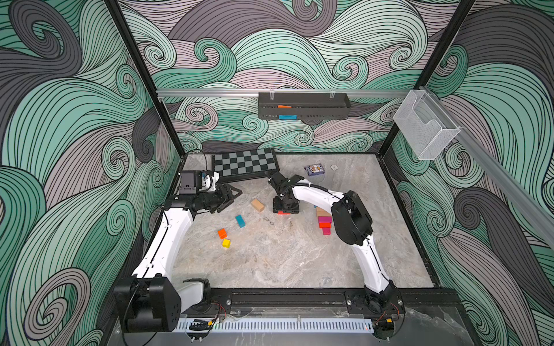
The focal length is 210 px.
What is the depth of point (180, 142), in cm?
121.0
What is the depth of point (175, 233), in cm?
48.3
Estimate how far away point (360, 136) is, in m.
1.195
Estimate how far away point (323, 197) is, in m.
0.620
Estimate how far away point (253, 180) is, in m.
1.113
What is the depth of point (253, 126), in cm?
114.7
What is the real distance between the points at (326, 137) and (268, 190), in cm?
45.8
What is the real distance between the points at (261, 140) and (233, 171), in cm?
24.8
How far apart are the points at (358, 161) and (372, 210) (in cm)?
32.1
